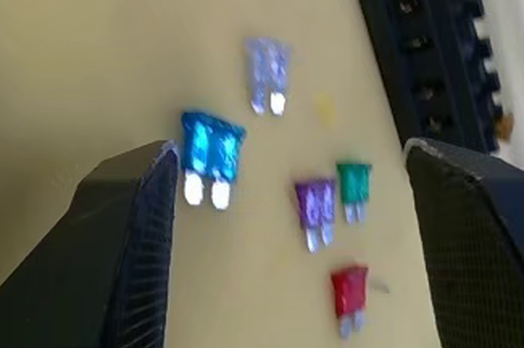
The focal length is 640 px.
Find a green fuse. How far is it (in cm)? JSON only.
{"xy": [355, 173], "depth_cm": 20.0}
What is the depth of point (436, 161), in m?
0.088
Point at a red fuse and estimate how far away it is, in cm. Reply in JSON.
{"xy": [349, 281], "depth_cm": 18.2}
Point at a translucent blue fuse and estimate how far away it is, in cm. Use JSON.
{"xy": [212, 137], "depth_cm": 13.4}
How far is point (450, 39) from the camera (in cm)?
22.5
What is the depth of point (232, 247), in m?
0.145
